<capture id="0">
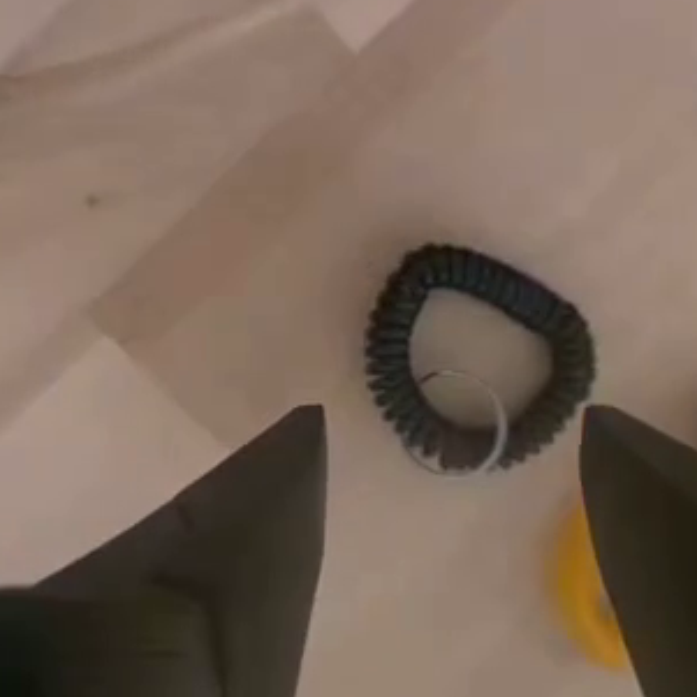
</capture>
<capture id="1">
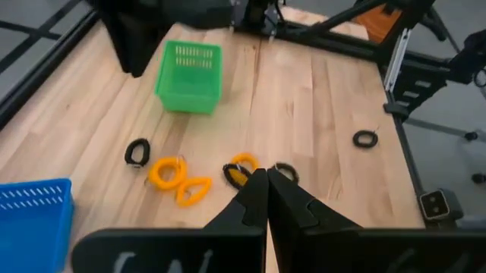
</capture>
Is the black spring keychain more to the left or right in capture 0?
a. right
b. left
a

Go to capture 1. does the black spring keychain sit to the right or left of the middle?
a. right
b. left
b

